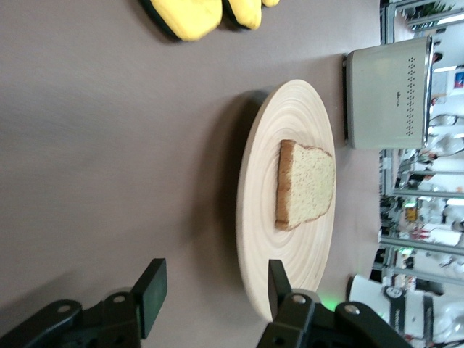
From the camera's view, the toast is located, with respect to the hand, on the right.
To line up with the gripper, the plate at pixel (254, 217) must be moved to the left in this image.
